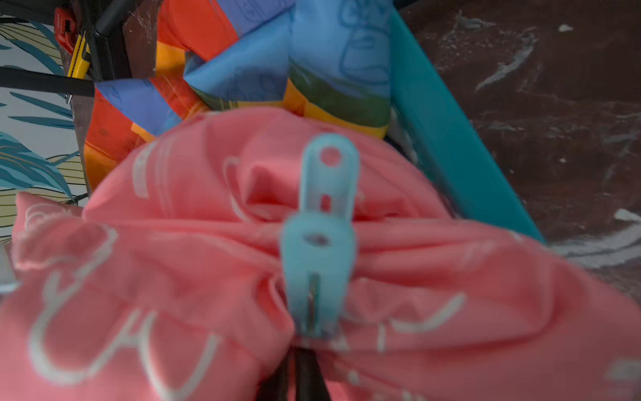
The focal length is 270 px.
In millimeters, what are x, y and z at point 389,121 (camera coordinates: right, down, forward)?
(29, -32, 121)

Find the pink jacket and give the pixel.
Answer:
(160, 295)

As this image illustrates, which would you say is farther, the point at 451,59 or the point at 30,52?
the point at 30,52

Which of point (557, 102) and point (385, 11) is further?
point (557, 102)

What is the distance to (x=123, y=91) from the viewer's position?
0.533 ft

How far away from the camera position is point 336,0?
8.8cm

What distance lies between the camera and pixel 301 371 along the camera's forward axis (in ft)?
0.215

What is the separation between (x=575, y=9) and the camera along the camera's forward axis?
16.4 centimetres

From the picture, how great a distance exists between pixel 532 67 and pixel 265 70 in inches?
6.35

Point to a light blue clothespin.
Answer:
(321, 245)

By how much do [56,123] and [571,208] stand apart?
834 millimetres

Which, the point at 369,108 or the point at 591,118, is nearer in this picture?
the point at 369,108

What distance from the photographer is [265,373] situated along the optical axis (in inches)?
2.47

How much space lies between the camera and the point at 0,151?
457 millimetres

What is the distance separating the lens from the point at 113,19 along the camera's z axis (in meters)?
0.339

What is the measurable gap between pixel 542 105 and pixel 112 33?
1.667 ft

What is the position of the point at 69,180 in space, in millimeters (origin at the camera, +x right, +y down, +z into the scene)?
(-569, -42, 552)

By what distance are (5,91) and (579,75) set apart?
83.9 cm

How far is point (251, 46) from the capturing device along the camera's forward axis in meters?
0.114
